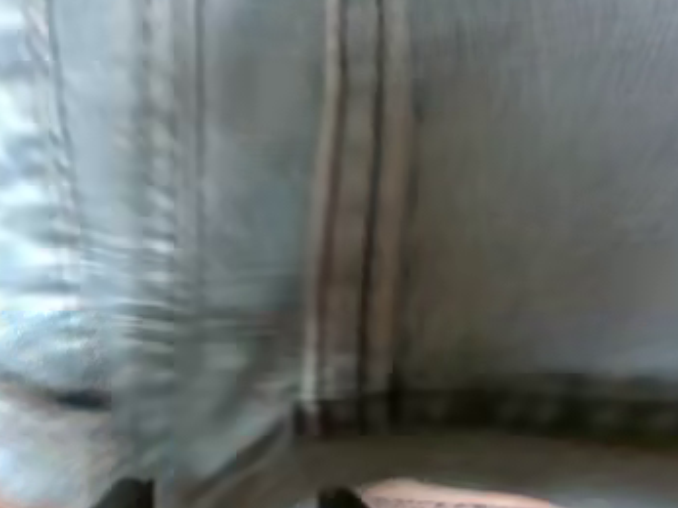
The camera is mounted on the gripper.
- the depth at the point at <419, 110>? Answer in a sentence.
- From the lens, the point at <419, 110> is about 15.7 cm away.
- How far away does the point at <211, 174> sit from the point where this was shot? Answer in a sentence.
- In this image, the depth of the point at <211, 174> is roughly 17.3 cm.
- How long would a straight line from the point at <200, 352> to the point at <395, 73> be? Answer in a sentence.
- The segment joining the point at <200, 352> and the point at <395, 73> has a length of 9.7 cm.
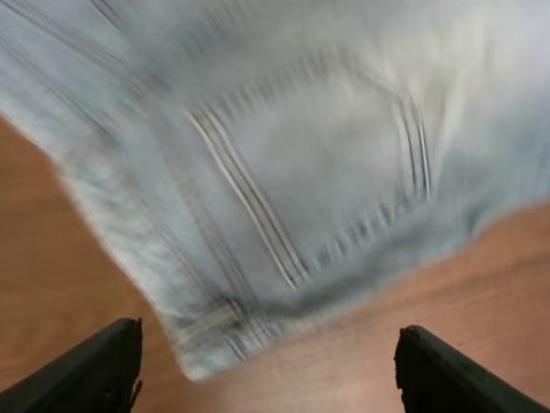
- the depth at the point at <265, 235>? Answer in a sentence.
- From the lens, the point at <265, 235> is about 27.1 cm away.
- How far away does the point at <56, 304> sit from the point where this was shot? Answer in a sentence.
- In this image, the depth of the point at <56, 304> is roughly 28.5 cm.
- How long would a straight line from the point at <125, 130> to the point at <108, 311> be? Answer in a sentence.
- The segment joining the point at <125, 130> and the point at <108, 311> has a length of 13.8 cm.
